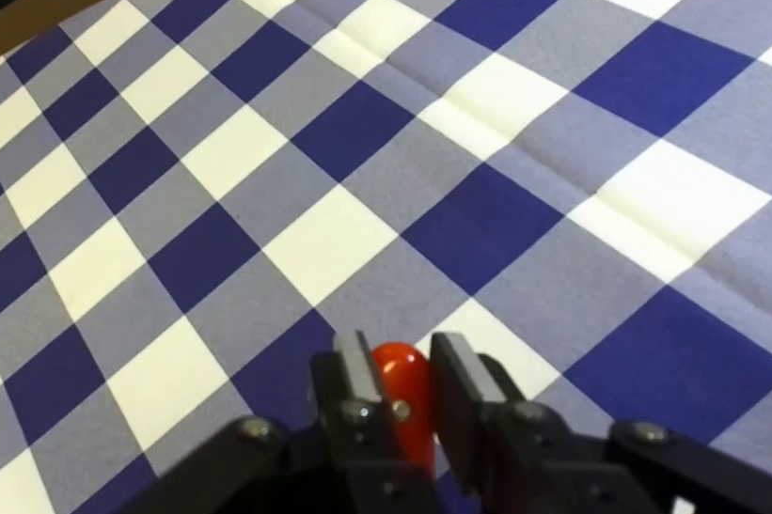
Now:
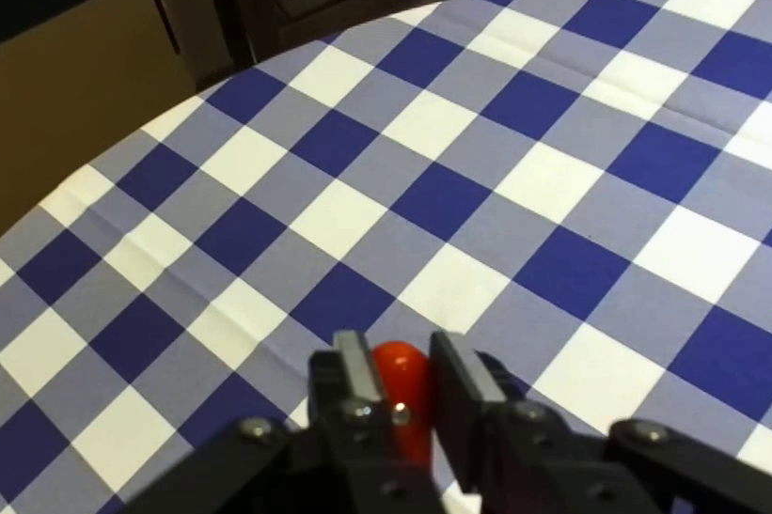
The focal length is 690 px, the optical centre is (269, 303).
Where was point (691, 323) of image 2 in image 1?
[278, 329]
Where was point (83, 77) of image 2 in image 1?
hidden
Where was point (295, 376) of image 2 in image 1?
out of view
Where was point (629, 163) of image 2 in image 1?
[318, 131]
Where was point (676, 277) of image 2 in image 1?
[292, 272]
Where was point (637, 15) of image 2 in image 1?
out of view
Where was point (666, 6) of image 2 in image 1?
out of view
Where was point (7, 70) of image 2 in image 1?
[15, 30]
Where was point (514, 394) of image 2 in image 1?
on the gripper
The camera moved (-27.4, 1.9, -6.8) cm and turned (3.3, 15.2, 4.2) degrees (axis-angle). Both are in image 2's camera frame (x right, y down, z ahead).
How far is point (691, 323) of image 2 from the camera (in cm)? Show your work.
Match in image 1: (278, 329)
Lens distortion: small
With the camera's turn undone = (278, 329) rotated by (-3.3, -15.2, -4.2) degrees = (94, 377)
Disparity in x = 94 − 691 = -597 px
Pixels from centre = 94 − 269 = -175 px
Depth = (focal length × move right − pixels from centre × move ahead) / disparity = (690 × (-27.4) − (-175) × (-6.8)) / (-597) = (-18906 − 1190) / (-597) = -20096 / (-597) = 33.7 cm
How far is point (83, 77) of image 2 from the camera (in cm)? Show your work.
Match in image 1: hidden, so can't triangulate
Depth by eye ≈ 97.1 cm
